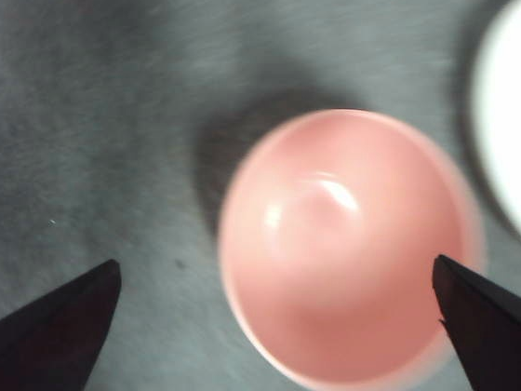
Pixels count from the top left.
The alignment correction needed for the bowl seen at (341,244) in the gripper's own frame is 3 cm right and 5 cm down.
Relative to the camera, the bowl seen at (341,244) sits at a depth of 24 cm.
